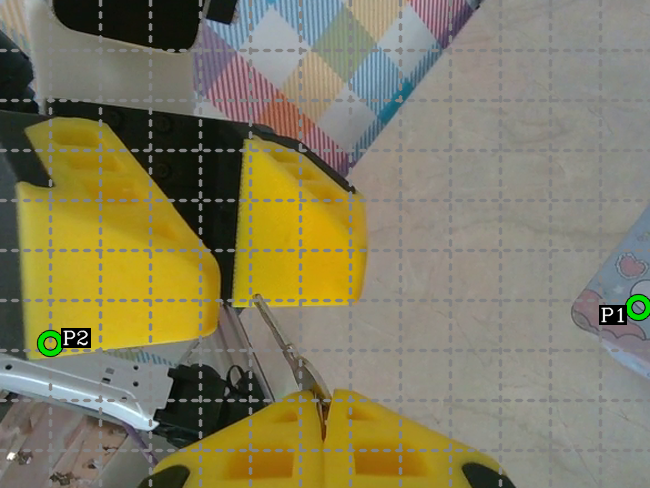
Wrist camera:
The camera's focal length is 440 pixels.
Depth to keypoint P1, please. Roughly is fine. 26 cm
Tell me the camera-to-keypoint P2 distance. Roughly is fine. 8 cm
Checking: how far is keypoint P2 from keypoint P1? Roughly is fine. 30 cm
